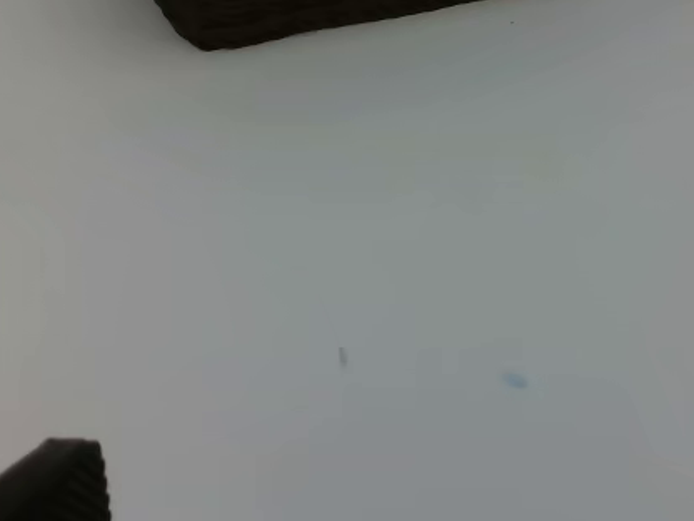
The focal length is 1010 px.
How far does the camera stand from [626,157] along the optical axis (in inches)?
17.74

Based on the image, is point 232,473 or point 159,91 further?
point 159,91

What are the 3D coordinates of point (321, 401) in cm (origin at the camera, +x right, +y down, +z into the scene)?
(-0.9, 5.2, 37.9)

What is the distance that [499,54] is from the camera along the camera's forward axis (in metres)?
0.496

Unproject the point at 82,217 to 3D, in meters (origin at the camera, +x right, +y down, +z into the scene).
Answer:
(-0.111, -0.018, 0.437)

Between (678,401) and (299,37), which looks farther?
(299,37)

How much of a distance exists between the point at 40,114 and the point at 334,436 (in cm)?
21.6

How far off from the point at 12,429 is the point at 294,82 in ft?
0.671

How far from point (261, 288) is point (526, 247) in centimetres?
11.1

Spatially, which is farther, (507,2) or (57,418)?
(507,2)

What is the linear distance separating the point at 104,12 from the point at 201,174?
0.126 metres

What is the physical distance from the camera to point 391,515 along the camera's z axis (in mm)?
351

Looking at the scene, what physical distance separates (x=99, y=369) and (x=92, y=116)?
0.138 m

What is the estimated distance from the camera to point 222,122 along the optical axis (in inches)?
18.54

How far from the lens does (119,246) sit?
42.8 cm

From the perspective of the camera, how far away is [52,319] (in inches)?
15.99

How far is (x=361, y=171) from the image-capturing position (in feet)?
1.477

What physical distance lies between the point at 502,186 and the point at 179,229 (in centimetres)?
14.1

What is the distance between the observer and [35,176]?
45.3 cm

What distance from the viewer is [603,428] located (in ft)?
1.206

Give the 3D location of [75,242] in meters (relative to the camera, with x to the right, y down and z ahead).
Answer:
(-0.111, -0.008, 0.429)
